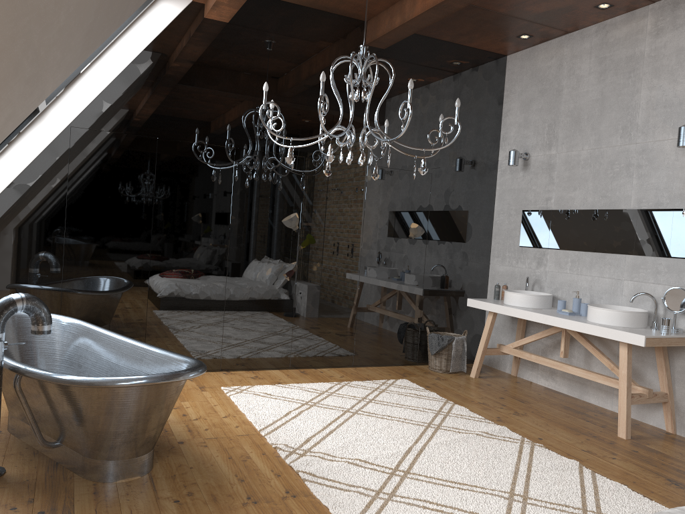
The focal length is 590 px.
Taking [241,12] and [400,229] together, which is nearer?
[241,12]

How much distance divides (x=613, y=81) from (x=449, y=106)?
160 cm

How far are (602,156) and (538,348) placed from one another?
1897 mm

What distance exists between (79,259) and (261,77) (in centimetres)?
221

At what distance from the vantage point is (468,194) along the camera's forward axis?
632 cm

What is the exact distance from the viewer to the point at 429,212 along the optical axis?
20.1ft

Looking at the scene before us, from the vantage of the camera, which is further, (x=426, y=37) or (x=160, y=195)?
(x=426, y=37)

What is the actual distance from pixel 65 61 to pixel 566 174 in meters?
4.43

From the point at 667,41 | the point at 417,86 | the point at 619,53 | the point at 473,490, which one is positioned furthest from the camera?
the point at 417,86

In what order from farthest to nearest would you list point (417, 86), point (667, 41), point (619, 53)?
1. point (417, 86)
2. point (619, 53)
3. point (667, 41)

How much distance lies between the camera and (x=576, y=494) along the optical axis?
318 centimetres

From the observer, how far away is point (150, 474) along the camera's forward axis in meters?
3.07

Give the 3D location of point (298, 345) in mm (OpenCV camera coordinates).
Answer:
(-422, 840, 5621)

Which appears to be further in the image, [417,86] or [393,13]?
[417,86]

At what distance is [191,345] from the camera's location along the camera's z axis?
17.1 feet

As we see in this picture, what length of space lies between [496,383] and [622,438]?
1.52 metres

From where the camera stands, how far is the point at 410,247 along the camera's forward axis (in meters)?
6.07

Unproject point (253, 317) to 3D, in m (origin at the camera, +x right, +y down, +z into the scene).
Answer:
(-0.81, 0.55, 5.42)

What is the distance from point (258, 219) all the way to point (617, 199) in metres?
3.12

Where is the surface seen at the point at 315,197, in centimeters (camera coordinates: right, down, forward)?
(-26, -56, 560)

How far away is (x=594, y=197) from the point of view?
525 centimetres

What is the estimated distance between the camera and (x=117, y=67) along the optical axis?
15.6ft

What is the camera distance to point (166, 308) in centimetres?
509
